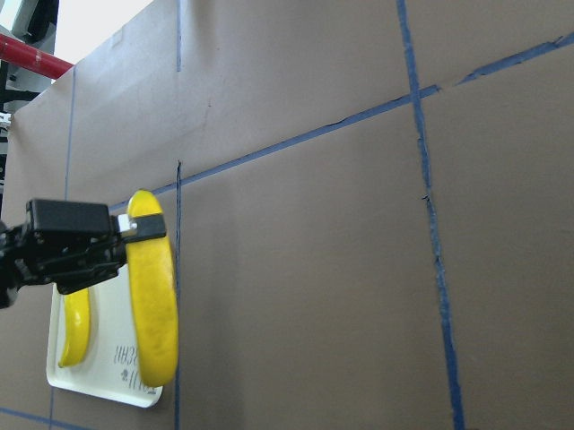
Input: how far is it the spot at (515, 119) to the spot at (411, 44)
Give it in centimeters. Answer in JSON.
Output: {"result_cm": 15}
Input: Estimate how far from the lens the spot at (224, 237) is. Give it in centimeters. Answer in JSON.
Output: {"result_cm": 59}
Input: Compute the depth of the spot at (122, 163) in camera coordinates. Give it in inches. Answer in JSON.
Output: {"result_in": 31}
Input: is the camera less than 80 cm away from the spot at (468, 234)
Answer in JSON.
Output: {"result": true}
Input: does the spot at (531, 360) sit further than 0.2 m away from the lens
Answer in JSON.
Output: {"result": true}
